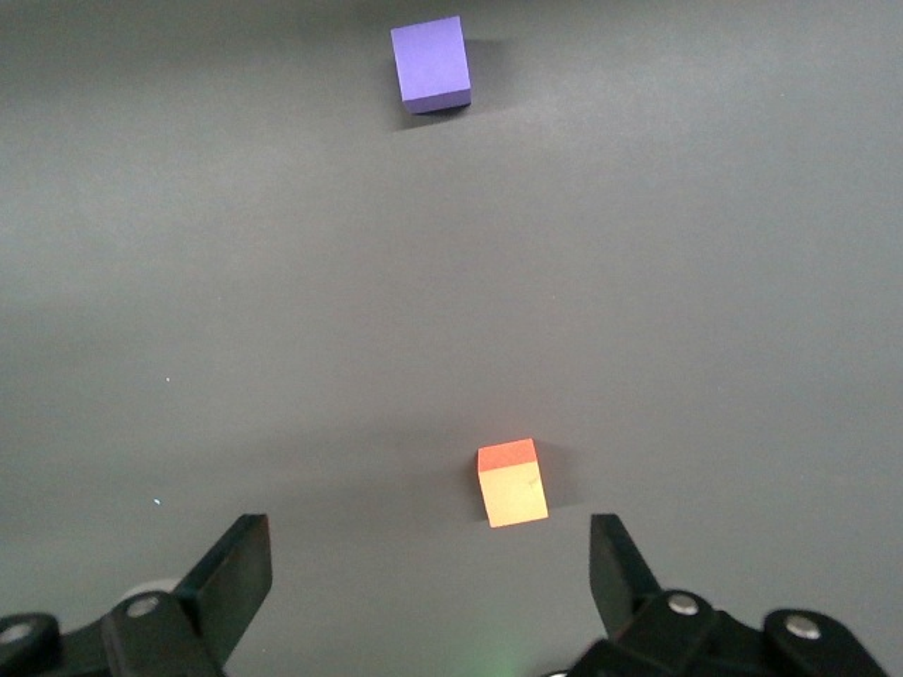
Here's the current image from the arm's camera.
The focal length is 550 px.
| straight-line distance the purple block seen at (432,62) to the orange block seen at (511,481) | 40.1 centimeters |
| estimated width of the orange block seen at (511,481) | 6.3 centimeters |
